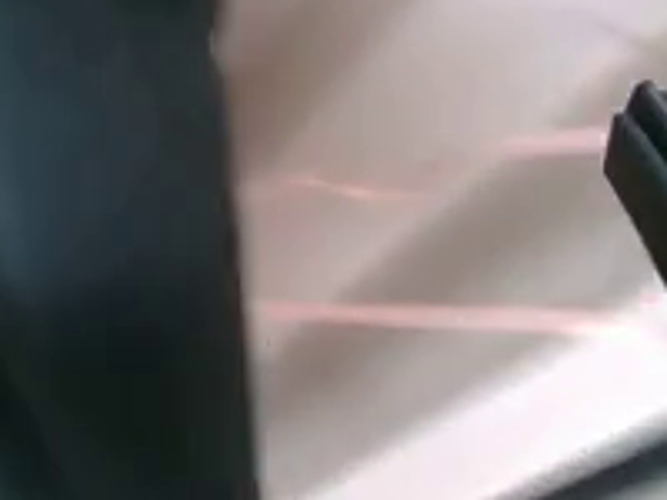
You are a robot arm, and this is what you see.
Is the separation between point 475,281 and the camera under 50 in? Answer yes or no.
yes
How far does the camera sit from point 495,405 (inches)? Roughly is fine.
That's 29 in.
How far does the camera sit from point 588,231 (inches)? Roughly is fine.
The depth is 26 in.
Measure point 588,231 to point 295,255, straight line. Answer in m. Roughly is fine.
Around 0.21 m.
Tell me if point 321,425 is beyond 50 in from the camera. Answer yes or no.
no
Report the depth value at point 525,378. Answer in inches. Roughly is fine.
About 28 in from the camera.
